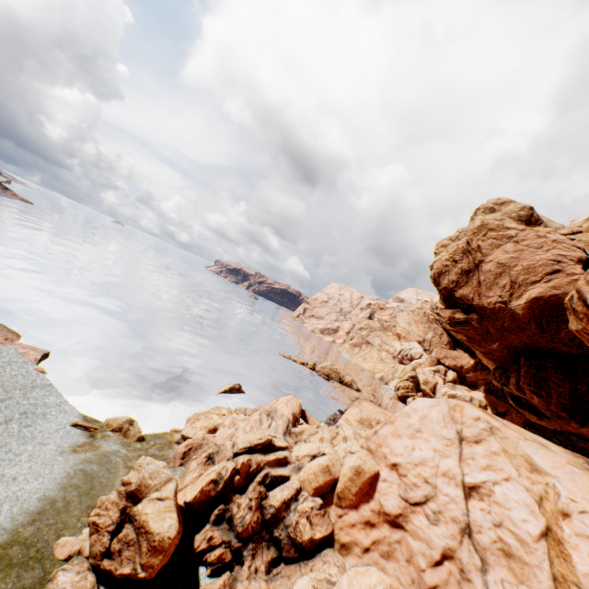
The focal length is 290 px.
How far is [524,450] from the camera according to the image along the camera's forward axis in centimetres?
1074

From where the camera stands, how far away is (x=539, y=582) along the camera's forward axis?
8.80 m

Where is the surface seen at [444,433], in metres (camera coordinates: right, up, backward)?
(6.24, -5.78, -12.28)

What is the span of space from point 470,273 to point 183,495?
4077 cm

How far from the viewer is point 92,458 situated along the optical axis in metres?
14.4

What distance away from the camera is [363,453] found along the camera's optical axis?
1338 centimetres

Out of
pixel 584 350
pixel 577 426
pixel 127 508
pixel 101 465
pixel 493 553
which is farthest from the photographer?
pixel 577 426

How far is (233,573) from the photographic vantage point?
36.4 ft

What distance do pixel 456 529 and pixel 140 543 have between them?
11226 millimetres

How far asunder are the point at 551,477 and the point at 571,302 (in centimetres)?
709

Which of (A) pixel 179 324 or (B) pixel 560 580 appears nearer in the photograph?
(B) pixel 560 580

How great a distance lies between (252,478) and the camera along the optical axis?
522 inches

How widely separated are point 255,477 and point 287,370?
119 ft

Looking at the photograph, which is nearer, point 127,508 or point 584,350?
point 127,508

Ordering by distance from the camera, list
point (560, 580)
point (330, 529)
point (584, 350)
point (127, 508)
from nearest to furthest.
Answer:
1. point (560, 580)
2. point (127, 508)
3. point (330, 529)
4. point (584, 350)

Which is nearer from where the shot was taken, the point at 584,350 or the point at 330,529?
the point at 330,529

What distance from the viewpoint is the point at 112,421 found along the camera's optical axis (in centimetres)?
1805

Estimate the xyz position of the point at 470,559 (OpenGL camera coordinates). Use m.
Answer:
(6.08, -9.12, -10.16)

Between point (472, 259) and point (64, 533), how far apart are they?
45292mm

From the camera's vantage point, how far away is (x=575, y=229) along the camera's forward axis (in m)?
40.7

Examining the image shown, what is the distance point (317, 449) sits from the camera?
589 inches

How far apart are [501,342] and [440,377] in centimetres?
3560

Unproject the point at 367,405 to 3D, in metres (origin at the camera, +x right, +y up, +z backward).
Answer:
(4.47, -6.77, -17.98)
